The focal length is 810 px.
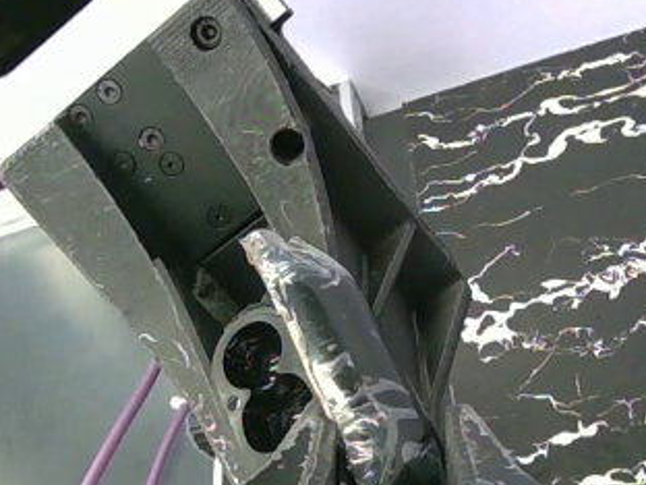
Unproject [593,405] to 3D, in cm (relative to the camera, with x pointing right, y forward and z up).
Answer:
(16.7, 48.3, -10.0)

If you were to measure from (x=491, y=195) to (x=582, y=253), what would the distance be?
0.303 feet

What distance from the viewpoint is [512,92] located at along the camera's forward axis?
2.229 ft

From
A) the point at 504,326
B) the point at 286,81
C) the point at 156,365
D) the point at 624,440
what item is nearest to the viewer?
the point at 286,81

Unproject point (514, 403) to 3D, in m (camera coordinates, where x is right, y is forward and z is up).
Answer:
(0.122, 0.505, -0.102)

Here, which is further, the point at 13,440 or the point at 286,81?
the point at 13,440

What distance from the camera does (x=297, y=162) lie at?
7.34 inches

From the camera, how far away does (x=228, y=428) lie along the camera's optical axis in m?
0.169

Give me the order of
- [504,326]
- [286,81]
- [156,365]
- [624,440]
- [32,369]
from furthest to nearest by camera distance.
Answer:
[32,369], [156,365], [504,326], [624,440], [286,81]

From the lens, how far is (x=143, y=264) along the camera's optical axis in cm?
19.6

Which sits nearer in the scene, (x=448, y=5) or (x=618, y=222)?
(x=618, y=222)

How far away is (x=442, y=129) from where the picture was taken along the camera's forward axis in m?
0.682

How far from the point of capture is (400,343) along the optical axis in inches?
7.66

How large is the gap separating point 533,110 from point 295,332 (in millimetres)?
560

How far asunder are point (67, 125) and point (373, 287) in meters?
0.085

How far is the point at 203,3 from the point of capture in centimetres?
19.3

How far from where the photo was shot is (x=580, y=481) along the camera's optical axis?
0.456 m

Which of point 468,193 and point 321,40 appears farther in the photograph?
point 321,40

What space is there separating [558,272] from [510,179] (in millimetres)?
100

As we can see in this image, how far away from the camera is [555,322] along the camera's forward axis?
1.737 ft

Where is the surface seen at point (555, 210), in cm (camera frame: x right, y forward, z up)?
(17.1, 58.7, 2.4)

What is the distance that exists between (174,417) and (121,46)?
0.423 meters
